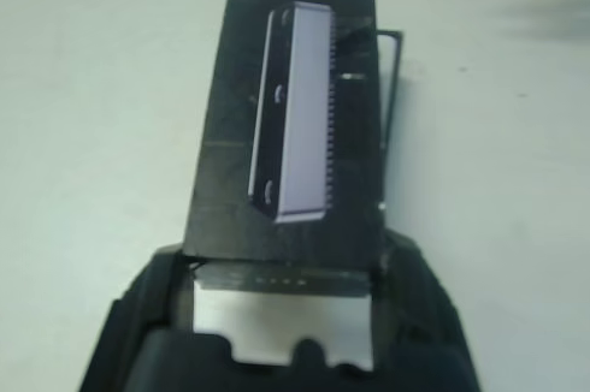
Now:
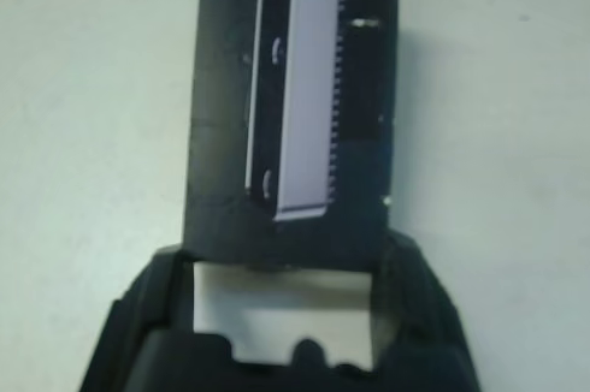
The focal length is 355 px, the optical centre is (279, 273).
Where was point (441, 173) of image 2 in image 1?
[441, 202]
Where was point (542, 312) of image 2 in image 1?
[507, 316]
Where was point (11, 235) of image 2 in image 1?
[85, 196]
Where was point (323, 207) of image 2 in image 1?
moved
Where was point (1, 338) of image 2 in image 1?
[62, 274]
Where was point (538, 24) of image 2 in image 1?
[534, 104]
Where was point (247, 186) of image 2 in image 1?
moved
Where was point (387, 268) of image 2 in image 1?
on the gripper
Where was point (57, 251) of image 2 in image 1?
[121, 214]
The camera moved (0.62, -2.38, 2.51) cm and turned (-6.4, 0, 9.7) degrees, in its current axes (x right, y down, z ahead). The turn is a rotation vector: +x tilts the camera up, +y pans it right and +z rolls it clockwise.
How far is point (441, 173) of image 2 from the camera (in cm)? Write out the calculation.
Same point in image 1: (441, 202)
Lens distortion: small
Without the rotation = (441, 202) rotated by (6.4, 0, -9.7) degrees = (428, 132)
Parallax in y = 132 - 173 = -41 px
Pixels from centre = 132 - 273 = -141 px
Depth = (focal length * move down - pixels from centre * move ahead) / parallax = (355 * (-2.38) - (-141) * 2.51) / (-41) = (-844.9 - (-353.91)) / (-41) = -490.99 / (-41) = 12.0 cm
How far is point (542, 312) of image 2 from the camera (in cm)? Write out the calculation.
Same point in image 1: (507, 316)
Lens distortion: small
Without the rotation = (507, 316) rotated by (6.4, 0, -9.7) degrees = (507, 237)
Parallax in y = 237 - 312 = -75 px
Pixels from centre = 237 - 273 = -36 px
Depth = (focal length * move down - pixels from centre * move ahead) / parallax = (355 * (-2.38) - (-36) * 2.51) / (-75) = (-844.9 - (-90.36)) / (-75) = -754.54 / (-75) = 10.1 cm
